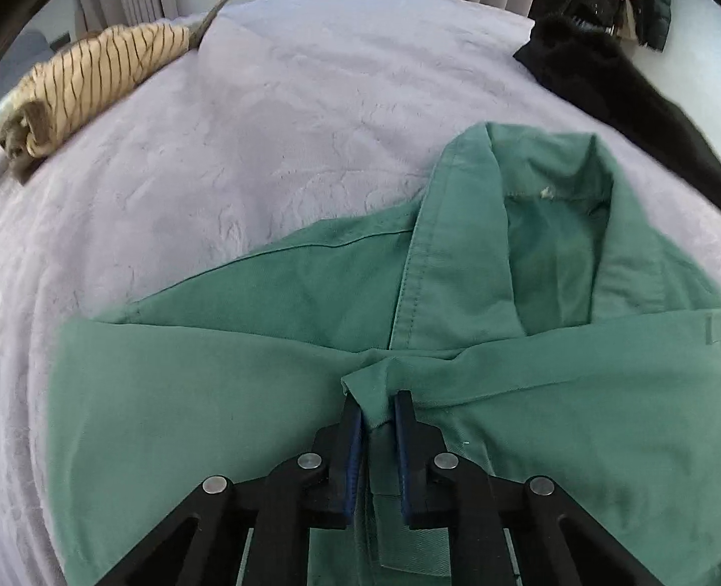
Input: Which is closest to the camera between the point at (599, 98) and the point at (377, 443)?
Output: point at (377, 443)
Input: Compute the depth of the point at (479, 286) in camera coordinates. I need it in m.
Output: 0.112
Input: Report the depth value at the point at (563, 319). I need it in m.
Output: 0.110
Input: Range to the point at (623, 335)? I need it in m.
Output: 0.101
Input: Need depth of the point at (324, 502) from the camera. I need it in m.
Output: 0.063
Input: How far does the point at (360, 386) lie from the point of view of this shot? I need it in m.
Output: 0.097
